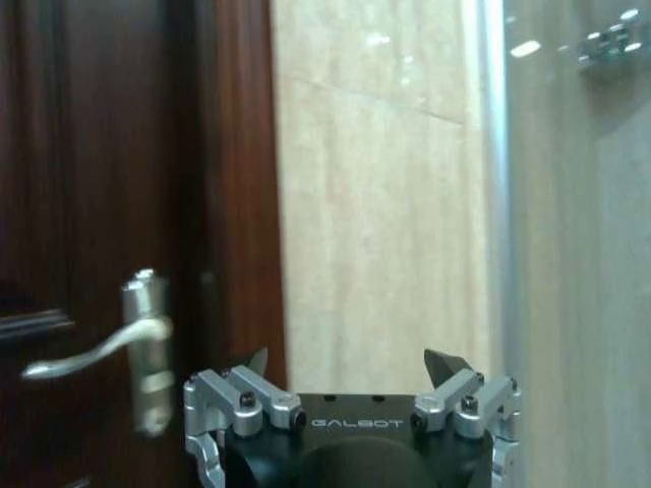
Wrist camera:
Prompt: Which of these two is further from the camera: the spot at 409,88, the metal lever handle at 113,345?
Response: spot at 409,88

Prompt: Find out if the spot at 270,180 is farther than 20 centimeters from the camera
True or false?
Response: True

Prompt: Who's closer to the camera, the spot at 447,56 or the spot at 353,124?
Response: spot at 353,124

Prompt: For this image, determine the depth of the spot at 55,131. Use cm. Number only.
Response: 38.4

Prompt: The spot at 431,223 farther than the spot at 148,24 by? Use cm. Number only.
Response: 17.9

